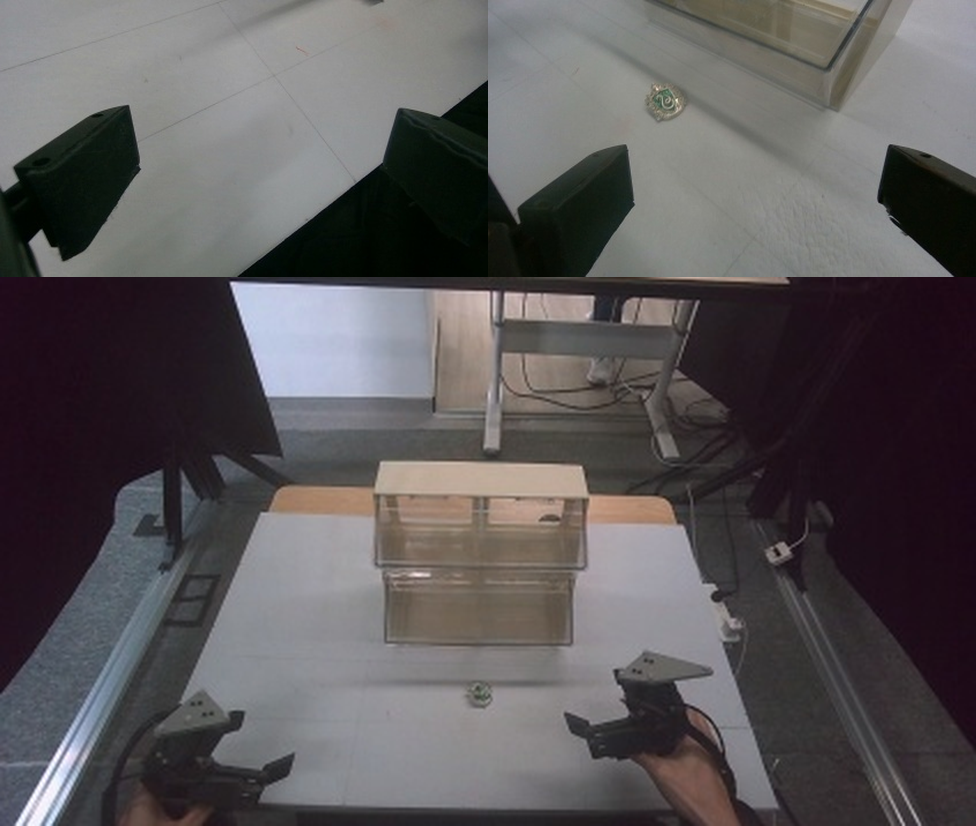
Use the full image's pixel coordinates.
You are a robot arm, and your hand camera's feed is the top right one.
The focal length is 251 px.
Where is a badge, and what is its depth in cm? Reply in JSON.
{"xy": [667, 100], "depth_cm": 23.1}
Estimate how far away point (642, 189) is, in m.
0.195
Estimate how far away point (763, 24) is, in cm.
28.6
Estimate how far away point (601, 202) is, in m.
0.072
